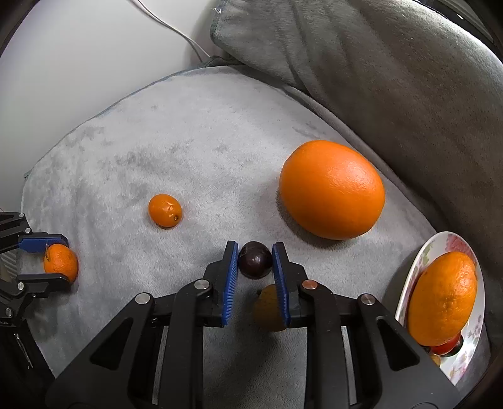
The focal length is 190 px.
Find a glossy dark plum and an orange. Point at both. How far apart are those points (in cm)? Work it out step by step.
Glossy dark plum: at (255, 257), depth ~ 11.4 cm
Orange: at (330, 189), depth ~ 10.1 cm
Difference across the image ~ 5.8 cm
Depth difference = 11.4 - 10.1 = 1.3 cm
Distance = sqrt(difference across the image**2 + depth difference**2) = sqrt(5.8**2 + 1.3**2) = 5.9 cm
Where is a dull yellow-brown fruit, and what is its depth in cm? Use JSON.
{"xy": [266, 311], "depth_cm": 9.4}
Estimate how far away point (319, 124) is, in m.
0.21
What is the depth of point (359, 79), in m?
0.15
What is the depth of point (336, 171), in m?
0.10
